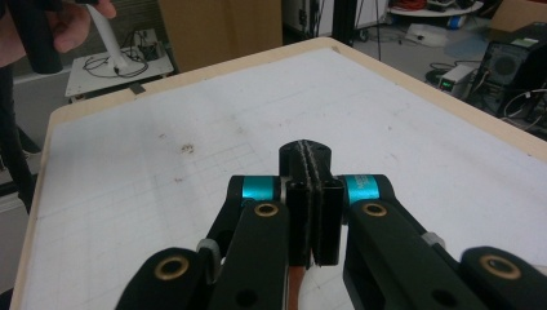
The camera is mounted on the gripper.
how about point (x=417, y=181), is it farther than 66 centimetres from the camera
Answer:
no
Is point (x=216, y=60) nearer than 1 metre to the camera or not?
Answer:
no
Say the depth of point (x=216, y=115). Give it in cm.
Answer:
About 41.4 centimetres from the camera.
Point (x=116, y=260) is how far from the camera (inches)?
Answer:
9.9 inches or so.
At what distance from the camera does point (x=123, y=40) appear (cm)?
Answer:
The camera is 214.0 centimetres from point (x=123, y=40).
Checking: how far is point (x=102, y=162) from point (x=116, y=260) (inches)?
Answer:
They're about 6.2 inches apart.
